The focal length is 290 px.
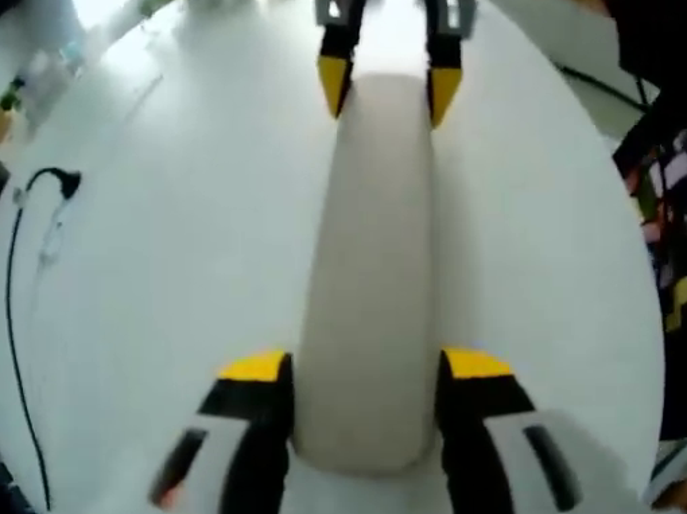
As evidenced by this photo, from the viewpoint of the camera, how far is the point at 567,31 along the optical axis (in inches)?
42.82

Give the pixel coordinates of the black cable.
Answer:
(11, 314)

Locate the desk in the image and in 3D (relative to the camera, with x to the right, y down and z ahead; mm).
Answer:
(170, 246), at (-119, -4, 168)

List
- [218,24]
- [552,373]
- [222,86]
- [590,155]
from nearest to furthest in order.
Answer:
[552,373]
[590,155]
[222,86]
[218,24]

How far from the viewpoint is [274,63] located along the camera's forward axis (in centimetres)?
25.2

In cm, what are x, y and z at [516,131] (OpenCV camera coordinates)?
(14.8, -10.6, 19.1)

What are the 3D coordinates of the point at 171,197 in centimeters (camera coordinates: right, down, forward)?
(-13.3, -4.2, 18.5)

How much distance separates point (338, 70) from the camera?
0.495 ft

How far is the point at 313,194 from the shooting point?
0.175 meters

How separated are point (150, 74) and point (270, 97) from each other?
0.933 ft

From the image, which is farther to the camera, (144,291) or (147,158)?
(147,158)

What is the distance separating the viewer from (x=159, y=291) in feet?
0.510

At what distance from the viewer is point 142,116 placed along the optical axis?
0.241 meters

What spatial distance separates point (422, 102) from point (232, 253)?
14.9cm

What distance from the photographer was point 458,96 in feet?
0.693

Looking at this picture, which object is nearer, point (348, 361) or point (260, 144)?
point (348, 361)

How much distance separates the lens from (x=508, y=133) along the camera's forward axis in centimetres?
19.0

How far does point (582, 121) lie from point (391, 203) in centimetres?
28.1

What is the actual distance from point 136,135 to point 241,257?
222 millimetres
